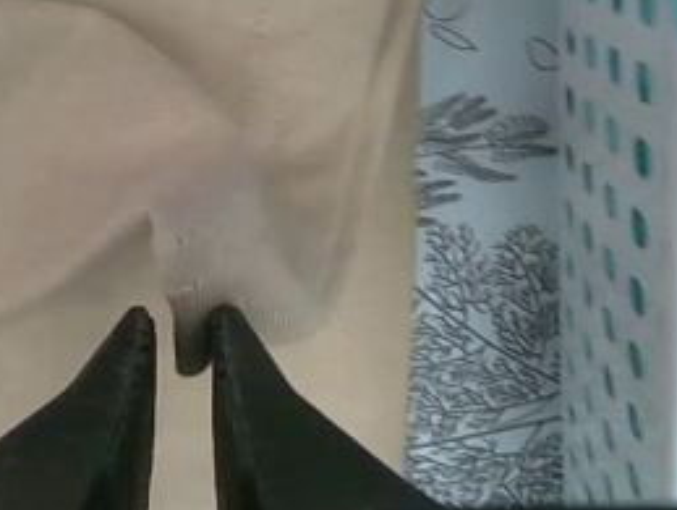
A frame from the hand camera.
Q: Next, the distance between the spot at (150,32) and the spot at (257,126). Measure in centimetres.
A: 3 cm.
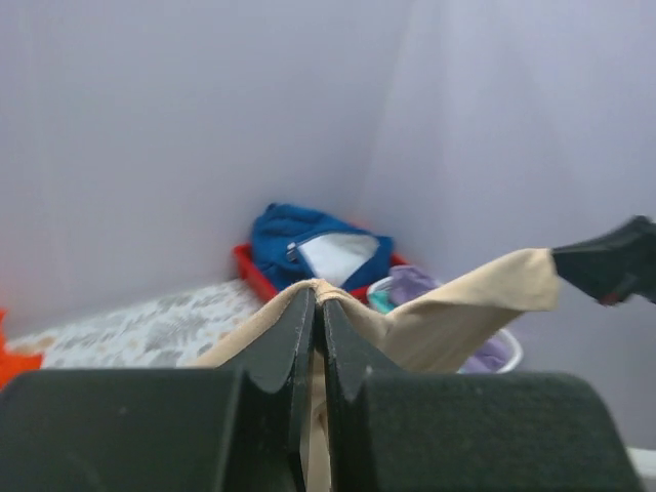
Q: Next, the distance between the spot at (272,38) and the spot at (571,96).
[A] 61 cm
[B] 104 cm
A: [A]
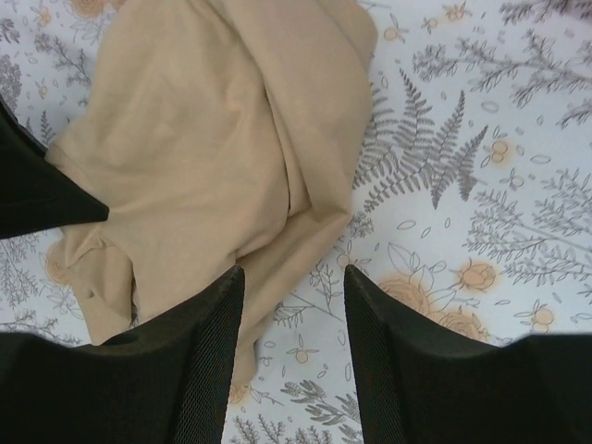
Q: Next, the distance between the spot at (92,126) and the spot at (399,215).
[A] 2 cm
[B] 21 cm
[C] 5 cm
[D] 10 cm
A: [B]
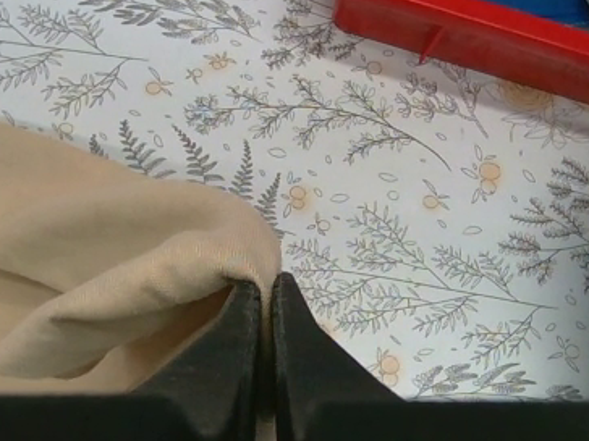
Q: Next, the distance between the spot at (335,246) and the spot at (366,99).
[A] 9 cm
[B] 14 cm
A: [A]
